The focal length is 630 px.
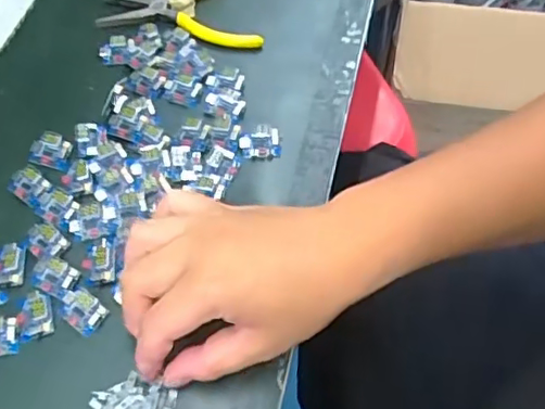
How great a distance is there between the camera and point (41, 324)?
0.39 m

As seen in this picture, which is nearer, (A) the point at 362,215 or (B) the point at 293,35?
(A) the point at 362,215

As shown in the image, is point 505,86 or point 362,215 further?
point 505,86

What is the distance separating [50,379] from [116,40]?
0.919 feet

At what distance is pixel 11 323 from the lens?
390 millimetres

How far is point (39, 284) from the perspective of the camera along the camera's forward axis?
41.1cm

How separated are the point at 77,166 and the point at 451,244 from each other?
0.869 feet

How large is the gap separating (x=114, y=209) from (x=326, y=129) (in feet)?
0.57

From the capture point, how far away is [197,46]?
51.8 cm

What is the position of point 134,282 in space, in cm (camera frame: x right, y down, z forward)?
(-7.9, 4.4, 35.8)

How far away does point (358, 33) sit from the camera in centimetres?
54.5

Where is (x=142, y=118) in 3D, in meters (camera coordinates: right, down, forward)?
(-0.100, -0.066, 0.471)

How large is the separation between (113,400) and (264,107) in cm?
24.1

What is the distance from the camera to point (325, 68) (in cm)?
51.7

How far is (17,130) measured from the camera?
1.575ft

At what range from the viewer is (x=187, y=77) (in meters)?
0.50

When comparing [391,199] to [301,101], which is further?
[301,101]

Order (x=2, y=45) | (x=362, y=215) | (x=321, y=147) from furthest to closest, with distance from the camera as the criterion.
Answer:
(x=2, y=45)
(x=321, y=147)
(x=362, y=215)

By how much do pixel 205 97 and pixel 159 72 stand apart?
4.5 cm

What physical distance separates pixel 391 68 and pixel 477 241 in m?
0.72

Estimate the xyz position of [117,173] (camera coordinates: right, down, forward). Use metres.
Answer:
(-0.114, -0.023, 0.452)

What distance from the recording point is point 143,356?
355mm

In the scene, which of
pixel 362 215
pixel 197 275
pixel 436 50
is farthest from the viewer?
pixel 436 50
